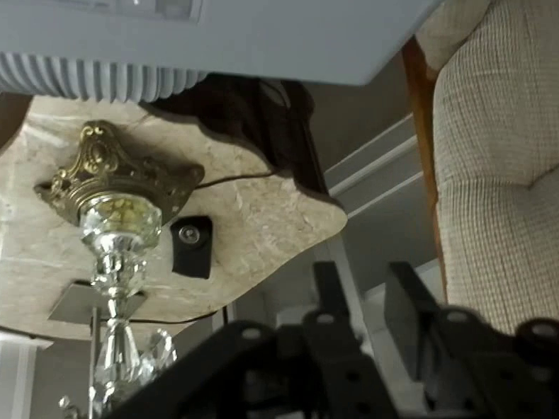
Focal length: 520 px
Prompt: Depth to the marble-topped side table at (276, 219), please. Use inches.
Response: 35.0 in

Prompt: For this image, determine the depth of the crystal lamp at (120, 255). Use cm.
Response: 69.0 cm

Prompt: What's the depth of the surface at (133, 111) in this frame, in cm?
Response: 66.1 cm

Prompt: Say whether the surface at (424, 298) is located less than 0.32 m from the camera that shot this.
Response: yes

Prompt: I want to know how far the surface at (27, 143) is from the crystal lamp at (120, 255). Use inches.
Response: 7.3 in

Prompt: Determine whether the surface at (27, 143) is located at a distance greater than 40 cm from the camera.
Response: yes

